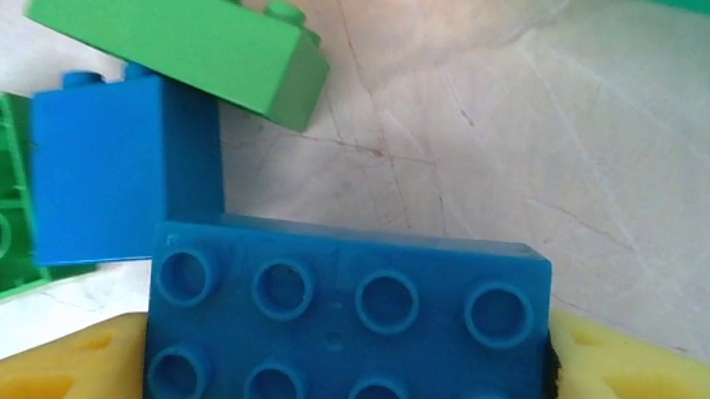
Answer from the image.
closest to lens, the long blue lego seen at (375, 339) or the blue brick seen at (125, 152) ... long blue lego
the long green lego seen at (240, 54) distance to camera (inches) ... 4
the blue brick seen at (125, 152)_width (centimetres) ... 4
